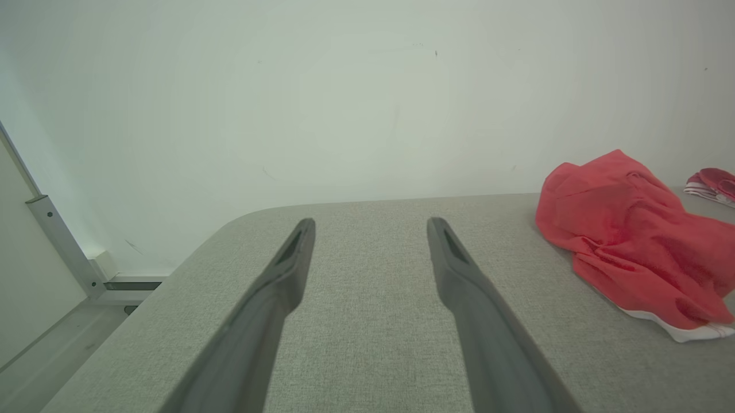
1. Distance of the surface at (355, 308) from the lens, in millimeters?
274 millimeters
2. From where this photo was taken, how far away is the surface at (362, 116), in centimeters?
60.2 centimeters
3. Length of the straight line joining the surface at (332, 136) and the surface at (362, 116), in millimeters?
79 millimeters
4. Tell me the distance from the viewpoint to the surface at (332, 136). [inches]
24.5 inches
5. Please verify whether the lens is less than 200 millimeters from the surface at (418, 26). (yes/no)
no
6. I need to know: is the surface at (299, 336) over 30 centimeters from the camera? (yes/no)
no
